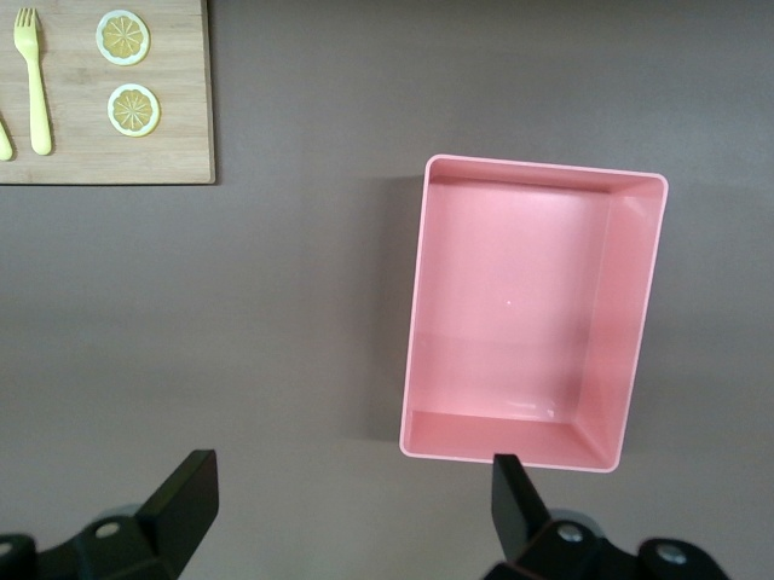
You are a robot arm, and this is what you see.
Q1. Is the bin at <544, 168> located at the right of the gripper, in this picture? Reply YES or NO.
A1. YES

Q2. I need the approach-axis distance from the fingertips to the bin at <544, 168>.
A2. The bin at <544, 168>: 328 millimeters.

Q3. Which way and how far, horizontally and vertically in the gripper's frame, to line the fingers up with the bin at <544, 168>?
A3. The gripper should go 171 millimeters right and 148 millimeters up.

